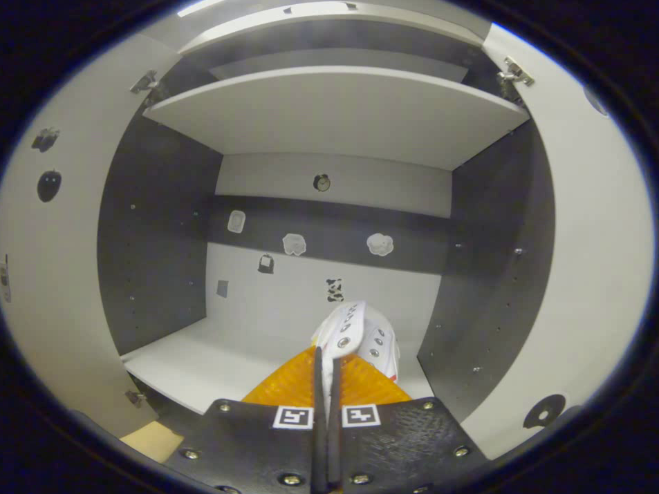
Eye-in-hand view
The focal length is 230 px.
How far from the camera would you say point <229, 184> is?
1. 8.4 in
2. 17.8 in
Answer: 2
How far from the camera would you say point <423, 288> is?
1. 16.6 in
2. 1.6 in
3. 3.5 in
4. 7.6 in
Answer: 1
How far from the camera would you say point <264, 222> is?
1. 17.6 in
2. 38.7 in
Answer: 1
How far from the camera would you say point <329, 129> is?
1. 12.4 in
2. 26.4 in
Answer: 1
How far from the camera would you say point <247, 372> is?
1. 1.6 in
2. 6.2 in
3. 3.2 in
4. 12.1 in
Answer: 4
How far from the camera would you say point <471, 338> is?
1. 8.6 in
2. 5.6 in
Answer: 1
